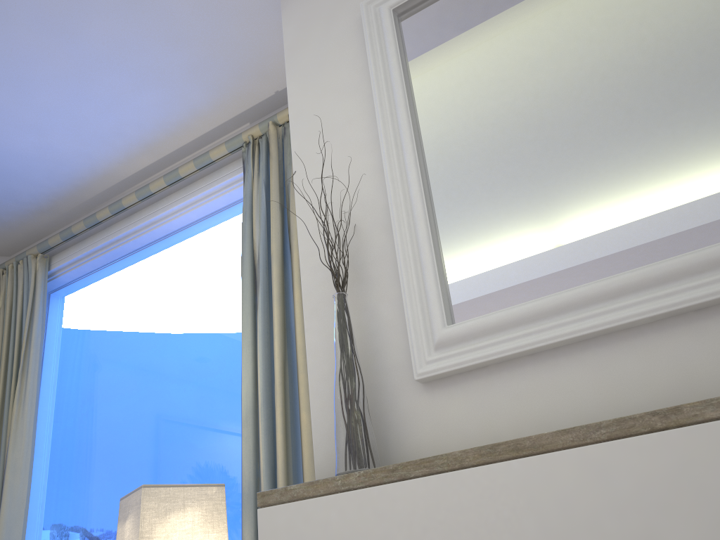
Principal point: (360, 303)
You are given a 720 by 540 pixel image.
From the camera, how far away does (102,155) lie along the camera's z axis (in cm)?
230

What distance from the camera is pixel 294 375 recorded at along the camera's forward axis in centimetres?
173

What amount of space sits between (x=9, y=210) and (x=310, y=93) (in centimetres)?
168

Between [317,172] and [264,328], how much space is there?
54 centimetres

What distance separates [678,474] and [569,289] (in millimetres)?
328

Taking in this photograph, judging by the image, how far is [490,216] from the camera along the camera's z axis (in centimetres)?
115

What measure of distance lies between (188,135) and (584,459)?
187 cm

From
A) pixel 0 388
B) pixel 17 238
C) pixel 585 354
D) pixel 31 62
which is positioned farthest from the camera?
pixel 17 238

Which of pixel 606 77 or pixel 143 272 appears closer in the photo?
pixel 606 77

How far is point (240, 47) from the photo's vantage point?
192 cm

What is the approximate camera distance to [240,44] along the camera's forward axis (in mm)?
1908

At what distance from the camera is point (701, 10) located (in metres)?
1.05

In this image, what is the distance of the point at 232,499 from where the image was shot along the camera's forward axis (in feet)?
6.13

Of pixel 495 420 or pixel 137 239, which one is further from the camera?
pixel 137 239

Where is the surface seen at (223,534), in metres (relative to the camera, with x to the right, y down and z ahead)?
(-0.30, 0.51, 1.38)

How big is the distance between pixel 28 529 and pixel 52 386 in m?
0.55

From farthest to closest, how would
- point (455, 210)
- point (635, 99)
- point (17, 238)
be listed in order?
point (17, 238) → point (455, 210) → point (635, 99)

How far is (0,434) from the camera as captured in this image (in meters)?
2.41

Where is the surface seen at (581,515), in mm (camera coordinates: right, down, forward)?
(295, 283, 831)

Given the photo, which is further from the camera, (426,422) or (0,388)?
(0,388)

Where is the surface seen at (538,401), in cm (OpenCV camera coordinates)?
(29, 16, 101)

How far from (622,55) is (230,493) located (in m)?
1.54

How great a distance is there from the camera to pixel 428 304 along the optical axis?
1131 millimetres
